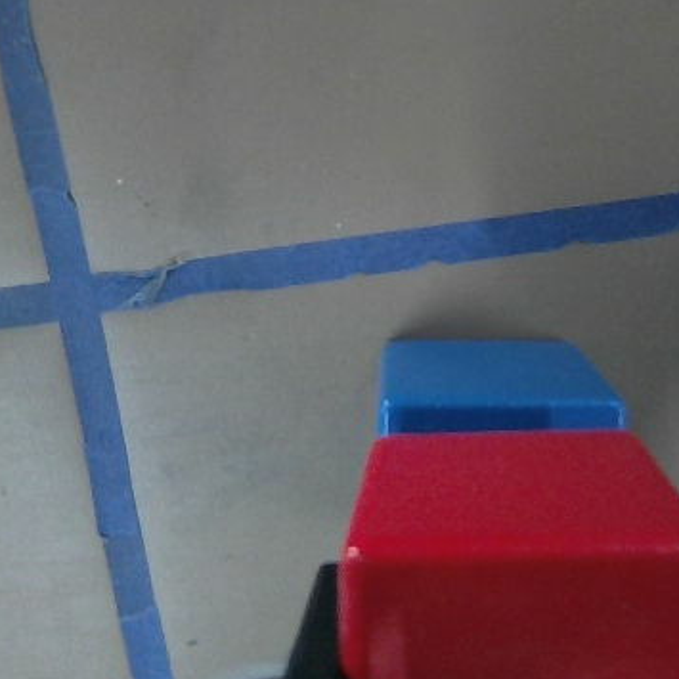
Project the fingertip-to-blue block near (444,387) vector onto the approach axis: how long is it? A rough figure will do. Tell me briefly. Around 3 centimeters to go.
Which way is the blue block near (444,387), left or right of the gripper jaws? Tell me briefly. Hmm, left.
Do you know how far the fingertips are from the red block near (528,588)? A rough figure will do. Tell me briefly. 4 centimeters, roughly.
